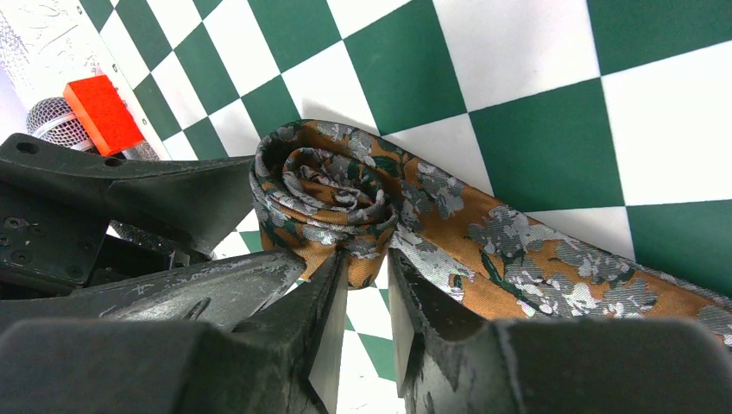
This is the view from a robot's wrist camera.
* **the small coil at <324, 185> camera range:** 14.3 cm
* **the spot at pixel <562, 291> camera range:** 11.8 cm
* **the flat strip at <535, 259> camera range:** 12.0 cm
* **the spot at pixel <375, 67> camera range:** 13.0 cm
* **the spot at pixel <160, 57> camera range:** 20.8 cm
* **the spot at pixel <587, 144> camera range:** 10.3 cm
